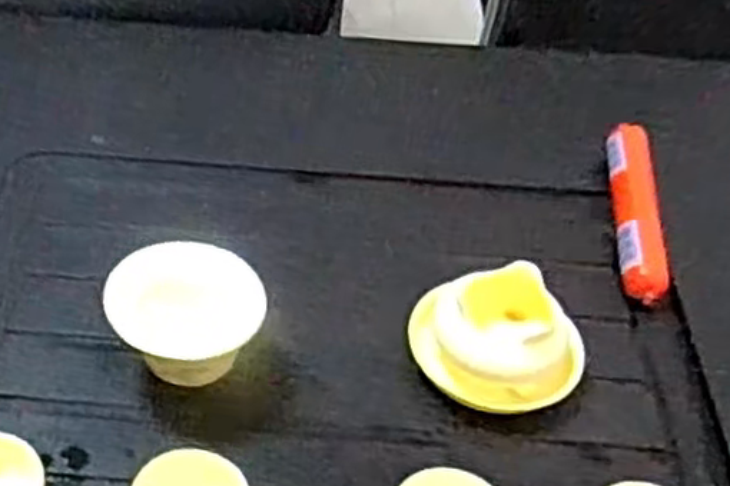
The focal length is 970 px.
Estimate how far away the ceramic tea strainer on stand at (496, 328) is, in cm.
58.3
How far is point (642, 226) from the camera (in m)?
0.667
